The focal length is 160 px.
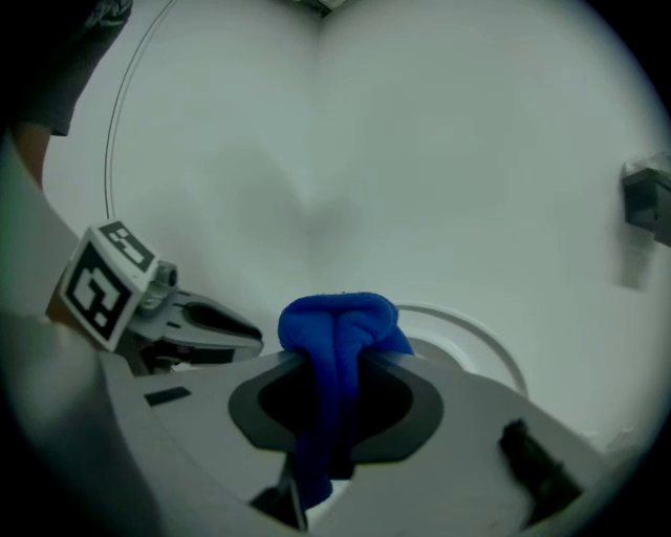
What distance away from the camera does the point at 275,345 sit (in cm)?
65.4

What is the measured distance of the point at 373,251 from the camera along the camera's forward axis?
489 millimetres

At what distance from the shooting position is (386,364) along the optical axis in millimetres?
72

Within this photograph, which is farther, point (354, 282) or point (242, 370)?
point (354, 282)

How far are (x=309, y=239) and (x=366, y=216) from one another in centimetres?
30.9

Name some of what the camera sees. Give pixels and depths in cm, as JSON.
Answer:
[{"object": "blue cloth", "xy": [341, 326], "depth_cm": 9.7}]

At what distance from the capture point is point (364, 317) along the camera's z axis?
9.8 centimetres

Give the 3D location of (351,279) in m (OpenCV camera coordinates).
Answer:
(0.054, 0.042, 0.563)

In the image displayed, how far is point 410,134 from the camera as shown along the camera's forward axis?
0.344 metres

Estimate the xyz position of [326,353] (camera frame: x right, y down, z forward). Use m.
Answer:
(-0.006, 0.050, 0.086)

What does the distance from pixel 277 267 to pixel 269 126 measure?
0.603m

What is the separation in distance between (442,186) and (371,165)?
9.22 inches

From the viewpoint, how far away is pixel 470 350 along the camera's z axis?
0.398ft

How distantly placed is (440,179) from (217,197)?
0.673m

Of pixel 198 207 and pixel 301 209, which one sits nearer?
pixel 198 207

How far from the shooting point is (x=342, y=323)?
0.320 ft

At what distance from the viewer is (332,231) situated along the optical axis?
60.0cm

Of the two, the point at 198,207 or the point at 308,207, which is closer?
the point at 198,207
